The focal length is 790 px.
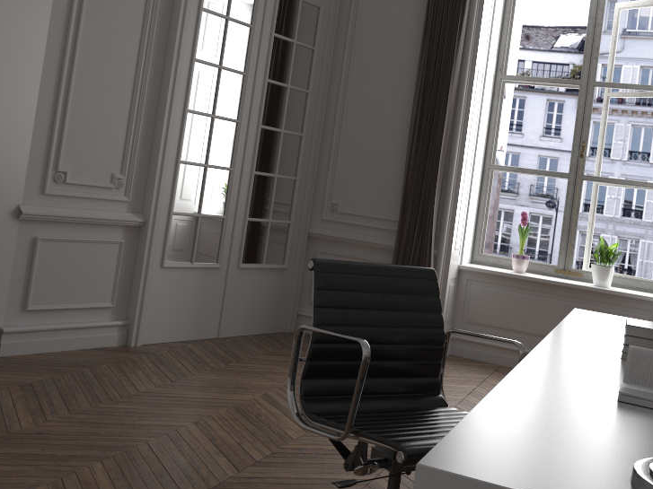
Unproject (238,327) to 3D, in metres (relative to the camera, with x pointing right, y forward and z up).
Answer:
(-0.63, 5.75, -0.58)

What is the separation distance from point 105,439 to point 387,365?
4.75ft

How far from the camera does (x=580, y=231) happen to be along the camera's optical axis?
350 inches

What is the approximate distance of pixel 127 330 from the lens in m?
5.01

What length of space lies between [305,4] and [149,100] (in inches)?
62.6

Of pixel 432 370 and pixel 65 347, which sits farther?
pixel 65 347

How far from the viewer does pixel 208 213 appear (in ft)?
17.5

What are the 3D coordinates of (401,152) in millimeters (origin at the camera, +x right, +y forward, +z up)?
(571, 5963, 698)

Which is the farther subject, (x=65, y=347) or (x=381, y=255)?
(x=381, y=255)

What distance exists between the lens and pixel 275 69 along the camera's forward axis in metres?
5.63

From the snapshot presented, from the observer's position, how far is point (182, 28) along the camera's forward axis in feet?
16.0

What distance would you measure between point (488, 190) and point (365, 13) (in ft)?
5.81

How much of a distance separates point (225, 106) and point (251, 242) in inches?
40.1

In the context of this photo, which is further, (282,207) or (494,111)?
(494,111)

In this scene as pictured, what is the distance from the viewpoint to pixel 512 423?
151cm

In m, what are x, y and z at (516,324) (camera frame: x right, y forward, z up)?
(1.42, 6.01, -0.59)

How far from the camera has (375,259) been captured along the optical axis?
6043 millimetres

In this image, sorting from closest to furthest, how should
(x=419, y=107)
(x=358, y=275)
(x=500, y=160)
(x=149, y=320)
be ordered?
(x=358, y=275) < (x=149, y=320) < (x=419, y=107) < (x=500, y=160)

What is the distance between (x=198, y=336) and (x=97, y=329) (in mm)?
824

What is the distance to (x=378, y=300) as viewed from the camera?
2.44 meters

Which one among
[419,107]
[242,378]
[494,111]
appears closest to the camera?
[242,378]

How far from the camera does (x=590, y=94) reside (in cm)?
606

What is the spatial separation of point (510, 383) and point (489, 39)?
183 inches
